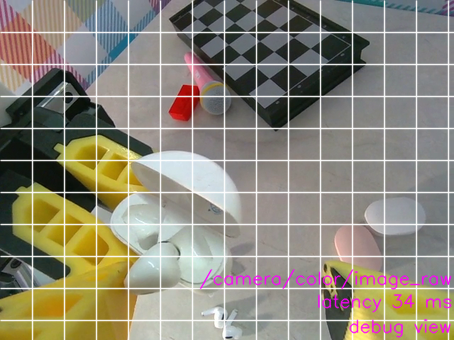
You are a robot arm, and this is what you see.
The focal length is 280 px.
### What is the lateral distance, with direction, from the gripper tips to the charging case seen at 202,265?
left 0.8 cm

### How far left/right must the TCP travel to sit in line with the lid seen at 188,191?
left 1.3 cm

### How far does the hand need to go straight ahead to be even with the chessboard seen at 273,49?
42.3 cm

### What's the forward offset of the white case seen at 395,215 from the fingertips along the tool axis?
18.4 cm

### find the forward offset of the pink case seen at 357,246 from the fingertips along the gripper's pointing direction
16.7 cm

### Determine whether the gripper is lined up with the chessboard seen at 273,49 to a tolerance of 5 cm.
no

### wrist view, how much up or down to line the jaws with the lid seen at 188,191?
up 2.6 cm

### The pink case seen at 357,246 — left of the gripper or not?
no

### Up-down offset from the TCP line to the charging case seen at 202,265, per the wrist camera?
up 0.4 cm

